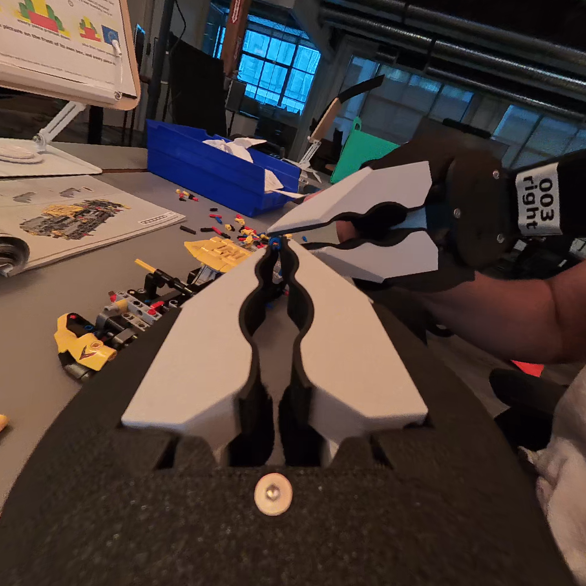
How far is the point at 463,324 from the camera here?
35.0 cm

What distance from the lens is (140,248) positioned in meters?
0.374

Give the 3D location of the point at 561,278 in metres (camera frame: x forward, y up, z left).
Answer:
(0.366, 0.018, -0.300)

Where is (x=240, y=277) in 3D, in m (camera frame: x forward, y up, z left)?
(0.106, 0.005, 0.018)

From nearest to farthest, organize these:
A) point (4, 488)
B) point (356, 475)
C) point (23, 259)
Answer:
point (356, 475) < point (4, 488) < point (23, 259)

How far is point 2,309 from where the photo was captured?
0.228 m

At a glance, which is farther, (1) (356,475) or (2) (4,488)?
(2) (4,488)

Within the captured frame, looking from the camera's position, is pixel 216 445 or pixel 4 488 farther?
pixel 4 488

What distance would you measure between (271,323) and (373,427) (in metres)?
0.273

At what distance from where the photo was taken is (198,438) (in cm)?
6.1

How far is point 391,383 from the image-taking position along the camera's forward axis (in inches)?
2.92

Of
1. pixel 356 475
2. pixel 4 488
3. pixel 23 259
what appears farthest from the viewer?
pixel 23 259

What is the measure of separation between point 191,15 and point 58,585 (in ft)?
21.597

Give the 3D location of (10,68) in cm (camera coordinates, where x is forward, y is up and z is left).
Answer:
(33.8, 26.0, 32.8)

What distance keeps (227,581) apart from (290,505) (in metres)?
0.013

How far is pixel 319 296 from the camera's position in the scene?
0.100 m

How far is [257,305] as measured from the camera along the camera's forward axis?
101 millimetres

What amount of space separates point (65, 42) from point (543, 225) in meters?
0.598

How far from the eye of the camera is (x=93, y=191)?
464mm

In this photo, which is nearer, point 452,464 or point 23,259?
point 452,464

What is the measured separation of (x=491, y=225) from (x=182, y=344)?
0.202 metres

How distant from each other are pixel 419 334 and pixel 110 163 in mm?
655

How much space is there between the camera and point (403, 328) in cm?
8.9
